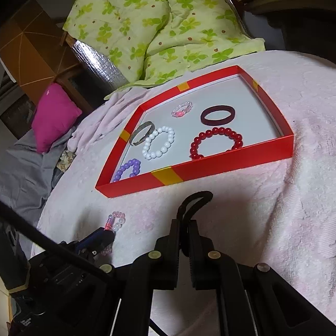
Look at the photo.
Q1. Looking at this photo, what's the depth of the spot at column 94, row 167? A rough figure will do.
A1. 39 cm.

Q2. What's the camera depth reading for the spot at column 290, row 263? A rough figure will do.
A2. 7 cm.

Q3. Tell me the distance from the viewpoint to the spot at column 91, row 150. A rough figure will do.
A3. 54 cm.

